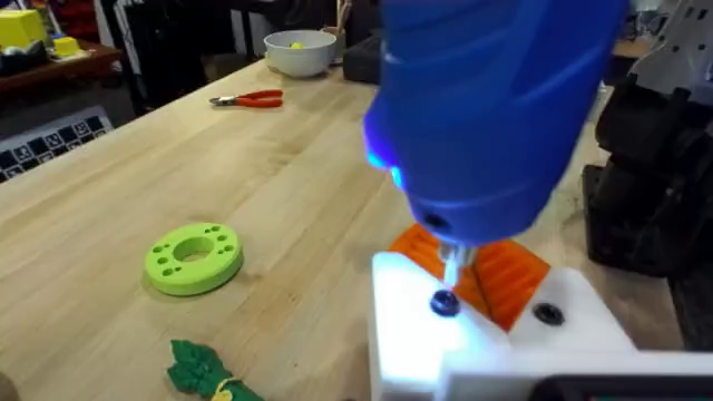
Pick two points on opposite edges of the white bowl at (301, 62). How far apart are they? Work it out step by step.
Real size: about 13.8 cm
Edge pixels: (266, 54), (333, 54)
Size in pixels = 333 - 266 = 67 px
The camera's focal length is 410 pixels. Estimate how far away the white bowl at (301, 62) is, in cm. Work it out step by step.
Depth = focal length * real size / size in pixels = 410 * 13.8 / 67 = 84.4 cm
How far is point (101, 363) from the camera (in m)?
0.319
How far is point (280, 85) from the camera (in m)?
0.839
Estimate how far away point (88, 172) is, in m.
0.553
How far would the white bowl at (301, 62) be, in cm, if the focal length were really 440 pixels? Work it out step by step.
Depth = focal length * real size / size in pixels = 440 * 13.8 / 67 = 90.6 cm
